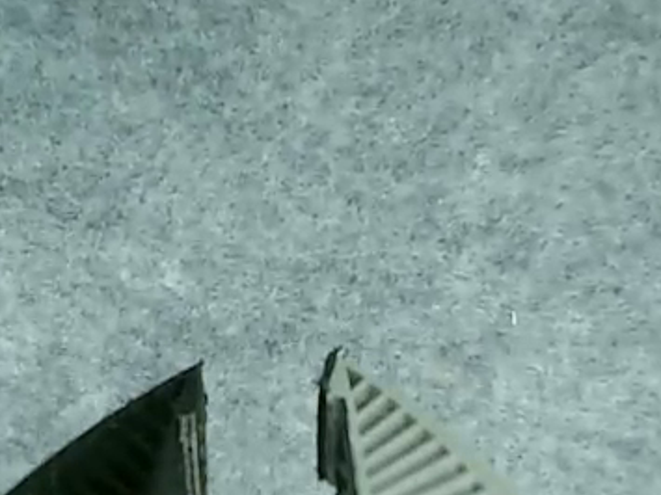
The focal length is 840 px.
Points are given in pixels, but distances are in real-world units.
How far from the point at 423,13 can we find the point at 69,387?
4.01 inches

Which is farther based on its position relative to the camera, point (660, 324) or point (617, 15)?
point (660, 324)

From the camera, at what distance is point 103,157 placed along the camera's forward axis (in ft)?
0.512

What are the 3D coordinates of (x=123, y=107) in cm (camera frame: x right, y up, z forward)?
(-3.8, 2.6, 15.4)

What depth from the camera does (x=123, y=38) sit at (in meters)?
0.150

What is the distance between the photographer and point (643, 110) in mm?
162

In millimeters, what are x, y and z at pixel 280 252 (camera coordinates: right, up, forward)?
(-10, -1, 165)

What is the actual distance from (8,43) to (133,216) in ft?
0.127

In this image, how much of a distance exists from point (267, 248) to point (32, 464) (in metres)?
0.071

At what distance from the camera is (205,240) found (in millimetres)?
163

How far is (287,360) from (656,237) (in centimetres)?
7.6

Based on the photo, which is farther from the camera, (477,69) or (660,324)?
(660,324)

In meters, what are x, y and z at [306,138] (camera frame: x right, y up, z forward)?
(-0.005, 0.020, 0.158)

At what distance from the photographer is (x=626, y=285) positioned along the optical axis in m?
0.174

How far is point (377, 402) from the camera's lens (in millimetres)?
117

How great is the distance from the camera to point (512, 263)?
170 millimetres

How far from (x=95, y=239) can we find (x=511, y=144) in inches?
3.20

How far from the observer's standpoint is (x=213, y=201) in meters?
0.161

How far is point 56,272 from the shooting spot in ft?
0.534

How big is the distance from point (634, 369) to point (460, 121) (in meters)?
0.065
